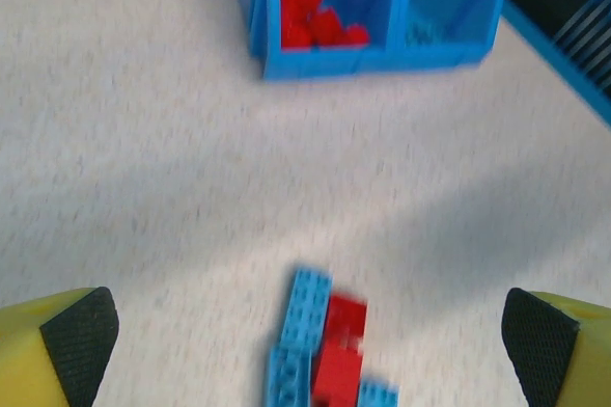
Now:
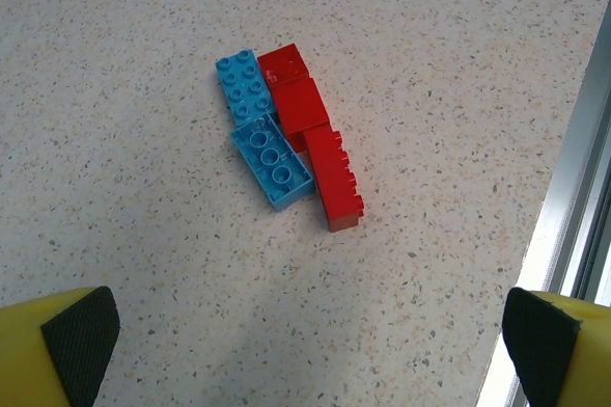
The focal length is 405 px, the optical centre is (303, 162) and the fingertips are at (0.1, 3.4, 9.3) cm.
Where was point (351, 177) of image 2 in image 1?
out of view
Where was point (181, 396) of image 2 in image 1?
out of view
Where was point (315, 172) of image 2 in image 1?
out of view
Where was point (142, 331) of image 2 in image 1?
out of view
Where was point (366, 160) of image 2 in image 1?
out of view
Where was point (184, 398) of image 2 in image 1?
out of view
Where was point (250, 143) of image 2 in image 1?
[280, 365]
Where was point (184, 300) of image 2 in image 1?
out of view
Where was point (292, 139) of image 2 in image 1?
[314, 397]
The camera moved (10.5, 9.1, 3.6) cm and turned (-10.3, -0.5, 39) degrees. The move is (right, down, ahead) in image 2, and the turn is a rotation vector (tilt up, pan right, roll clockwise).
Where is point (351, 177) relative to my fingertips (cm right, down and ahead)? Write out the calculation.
Same point in image 1: out of view, so can't triangulate
Depth by eye ≈ 25.7 cm
Right of the camera = (x - centre x) * depth / focal length = (351 - 303) * 25.7 / 405 = 3.0 cm
Down from the camera = (y - centre y) * depth / focal length = (177 - 162) * 25.7 / 405 = 1.0 cm
From the fingertips = (right, down, depth) - fingertips = (3.0, 1.0, 25.7) - (0.1, 3.4, 9.3) = (2.9, -2.4, 16.4) cm
Between the fingers? no
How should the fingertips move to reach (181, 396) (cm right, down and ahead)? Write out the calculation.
Same point in image 1: out of view, so can't triangulate
Depth by eye ≈ 24.2 cm
Right of the camera ≈ -7.4 cm
Down from the camera ≈ 14.1 cm
From the fingertips = (right, down, depth) - fingertips = (-7.4, 14.1, 24.2) - (0.1, 3.4, 9.3) = (-7.5, 10.7, 14.9) cm
Between the fingers? no
